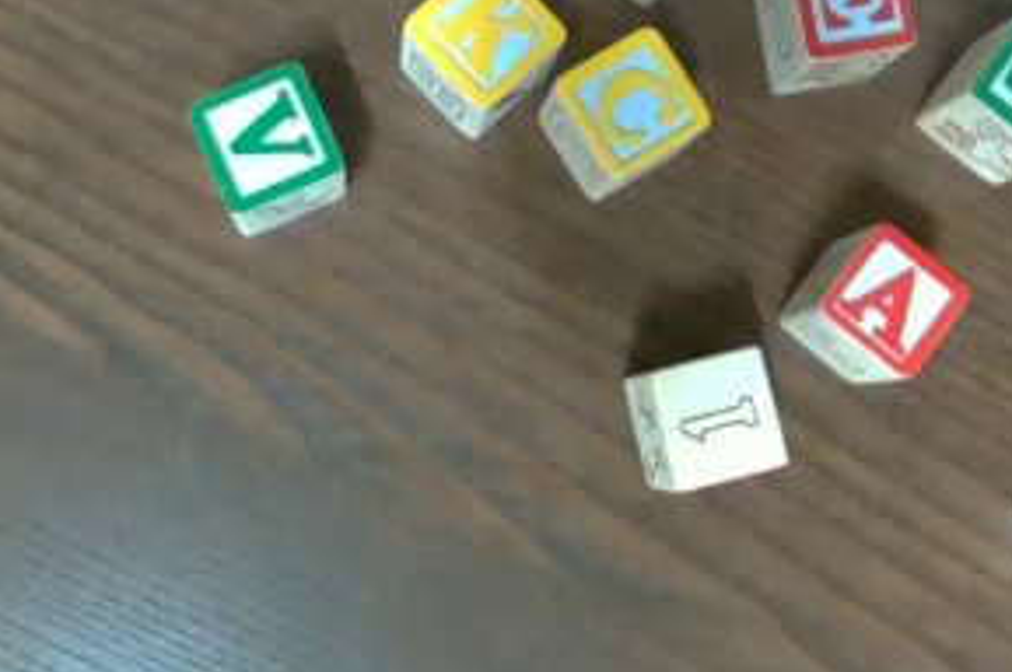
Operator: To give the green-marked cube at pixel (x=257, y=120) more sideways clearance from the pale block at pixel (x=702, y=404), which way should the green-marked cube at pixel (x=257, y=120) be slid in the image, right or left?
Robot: Left.
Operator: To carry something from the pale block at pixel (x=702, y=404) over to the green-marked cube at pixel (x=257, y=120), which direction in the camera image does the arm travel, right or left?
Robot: Left.
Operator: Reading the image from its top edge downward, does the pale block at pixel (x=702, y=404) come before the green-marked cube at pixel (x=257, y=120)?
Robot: No.
